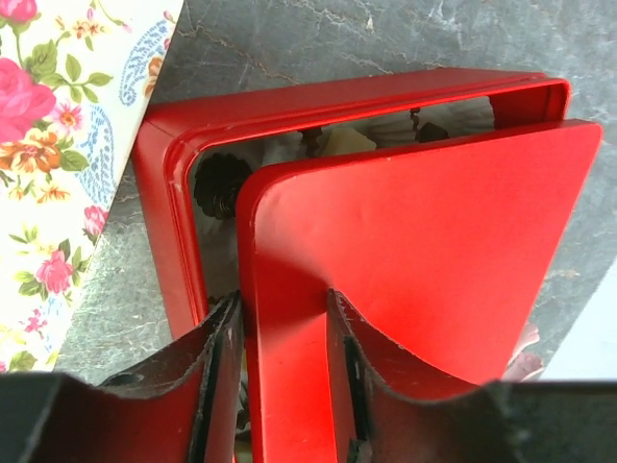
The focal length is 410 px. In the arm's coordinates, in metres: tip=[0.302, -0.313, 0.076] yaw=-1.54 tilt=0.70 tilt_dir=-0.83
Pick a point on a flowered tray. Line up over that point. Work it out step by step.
Flowered tray: at (52, 77)
Going straight down, the gripper lands at: (285, 302)
Gap right in the picture ≈ -0.054 m
Gap up in the picture ≈ 0.077 m
Picture right, in the arm's axes = (cos(yaw), sin(yaw)) = (cos(-1.54), sin(-1.54)) = (0.031, -1.000)
Picture up, in the arm's axes = (-sin(yaw), cos(yaw)) = (1.000, 0.031)
Move = gap right × picture right + gap up × picture up = -0.054 × (0.031, -1.000) + 0.077 × (1.000, 0.031) = (0.075, 0.056) m
New position = tip + move = (0.302, -0.313) + (0.075, 0.056) = (0.377, -0.257) m
Length of the move = √(0.075² + 0.056²) = 0.094 m
Lined up before moving (within 0.02 m)? 0.094 ≥ 0.02, so no
